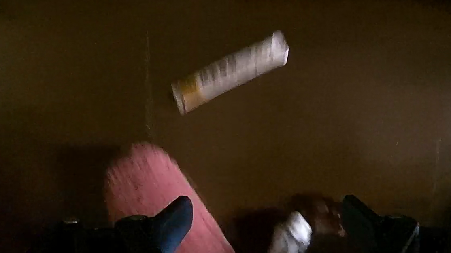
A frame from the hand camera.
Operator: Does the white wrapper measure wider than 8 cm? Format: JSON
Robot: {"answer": false}
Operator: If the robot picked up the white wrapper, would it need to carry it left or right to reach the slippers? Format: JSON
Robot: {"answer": "left"}
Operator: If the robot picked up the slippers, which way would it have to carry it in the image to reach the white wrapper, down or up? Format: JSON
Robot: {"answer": "up"}
